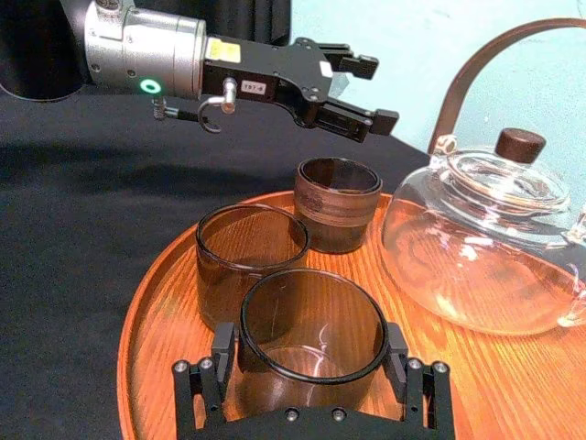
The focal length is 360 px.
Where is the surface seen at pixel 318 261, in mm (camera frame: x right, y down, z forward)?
(19, 29, 295)

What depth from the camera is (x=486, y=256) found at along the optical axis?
0.224 metres

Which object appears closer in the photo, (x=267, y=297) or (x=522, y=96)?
(x=267, y=297)

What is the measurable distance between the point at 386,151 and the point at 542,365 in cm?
37.7

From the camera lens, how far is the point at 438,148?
27.8 cm

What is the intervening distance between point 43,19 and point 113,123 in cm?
32.0

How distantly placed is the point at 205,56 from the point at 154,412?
0.236 metres

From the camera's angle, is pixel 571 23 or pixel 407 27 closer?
pixel 571 23

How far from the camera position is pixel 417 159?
1.739 feet

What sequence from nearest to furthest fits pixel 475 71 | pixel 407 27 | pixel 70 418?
1. pixel 70 418
2. pixel 475 71
3. pixel 407 27

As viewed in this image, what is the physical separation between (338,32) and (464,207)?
0.619 m

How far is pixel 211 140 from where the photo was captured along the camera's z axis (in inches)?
19.97

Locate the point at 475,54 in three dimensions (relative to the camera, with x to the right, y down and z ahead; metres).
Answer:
(0.122, -0.115, 0.241)

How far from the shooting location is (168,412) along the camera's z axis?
17.8cm

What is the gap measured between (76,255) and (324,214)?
19.5 centimetres

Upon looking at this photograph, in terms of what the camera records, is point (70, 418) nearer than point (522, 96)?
Yes

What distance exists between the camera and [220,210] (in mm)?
231

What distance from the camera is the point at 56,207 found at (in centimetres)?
32.8

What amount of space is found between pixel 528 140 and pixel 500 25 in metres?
0.311

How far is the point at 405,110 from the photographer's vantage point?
1.967 ft

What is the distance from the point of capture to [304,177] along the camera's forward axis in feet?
0.950

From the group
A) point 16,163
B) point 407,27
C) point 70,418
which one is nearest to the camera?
point 70,418

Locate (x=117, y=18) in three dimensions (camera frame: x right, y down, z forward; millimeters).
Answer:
(-119, -139, 241)
